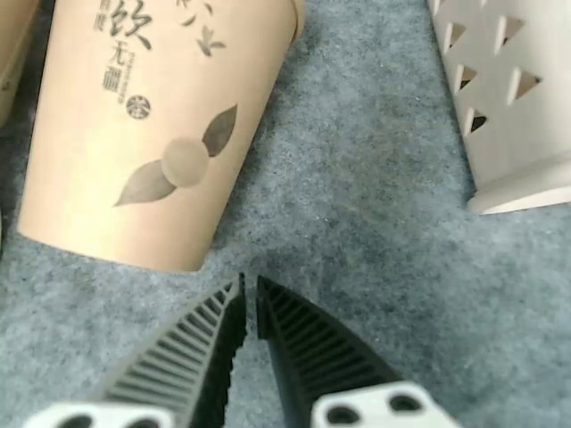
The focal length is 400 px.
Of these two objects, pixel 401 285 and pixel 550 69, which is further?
pixel 401 285

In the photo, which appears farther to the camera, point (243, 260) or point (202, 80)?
point (243, 260)

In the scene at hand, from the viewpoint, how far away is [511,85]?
0.15 meters

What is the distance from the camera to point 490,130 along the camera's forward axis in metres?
0.16

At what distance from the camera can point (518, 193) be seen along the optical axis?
14.5cm

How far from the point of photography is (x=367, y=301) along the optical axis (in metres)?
0.17

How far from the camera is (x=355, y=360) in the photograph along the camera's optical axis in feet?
0.29

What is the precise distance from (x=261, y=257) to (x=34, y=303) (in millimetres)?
95

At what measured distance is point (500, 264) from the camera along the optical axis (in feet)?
0.58

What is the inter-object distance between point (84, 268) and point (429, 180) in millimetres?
153

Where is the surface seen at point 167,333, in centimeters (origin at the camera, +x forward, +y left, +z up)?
(10.0, 2.7, -3.1)

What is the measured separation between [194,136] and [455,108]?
0.12 m

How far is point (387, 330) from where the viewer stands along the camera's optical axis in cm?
17.3

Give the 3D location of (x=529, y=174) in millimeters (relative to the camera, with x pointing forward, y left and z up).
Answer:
(141, -87, 12)

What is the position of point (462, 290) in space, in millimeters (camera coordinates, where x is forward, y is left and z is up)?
(175, -80, -35)

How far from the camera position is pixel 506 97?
0.15 meters

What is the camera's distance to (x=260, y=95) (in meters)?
0.15

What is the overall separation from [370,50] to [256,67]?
0.244 feet

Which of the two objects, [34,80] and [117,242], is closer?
[117,242]

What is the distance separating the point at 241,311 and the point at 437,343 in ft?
0.32

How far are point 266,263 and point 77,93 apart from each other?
0.10m
